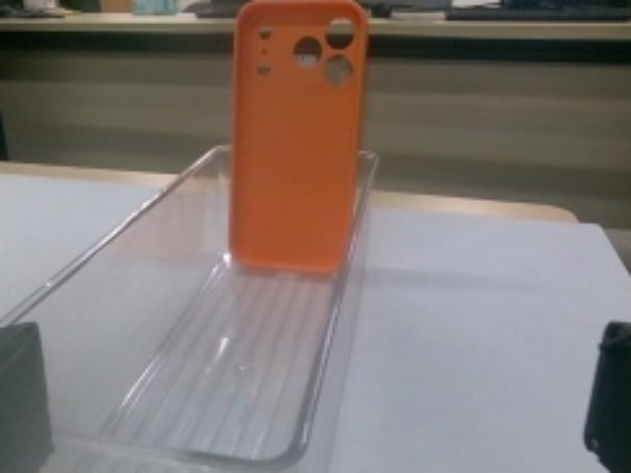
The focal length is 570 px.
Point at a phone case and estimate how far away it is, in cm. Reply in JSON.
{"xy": [299, 37], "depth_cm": 31.9}
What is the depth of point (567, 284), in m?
0.343
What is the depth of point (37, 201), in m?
0.479
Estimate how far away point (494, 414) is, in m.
0.242
